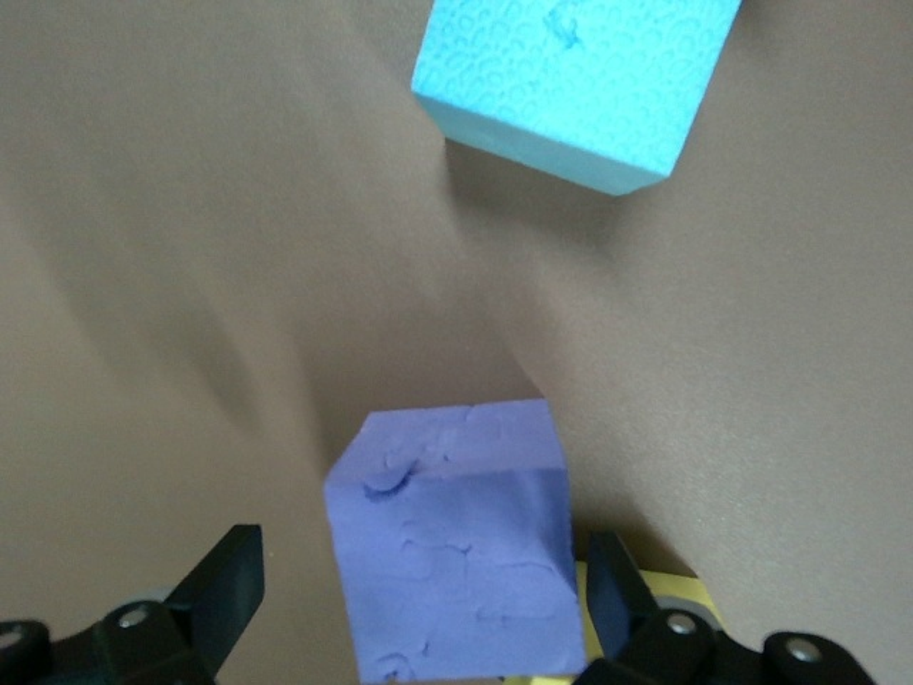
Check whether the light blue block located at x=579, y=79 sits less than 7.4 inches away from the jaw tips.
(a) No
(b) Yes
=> b
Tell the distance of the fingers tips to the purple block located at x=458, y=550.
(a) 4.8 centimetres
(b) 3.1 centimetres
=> b
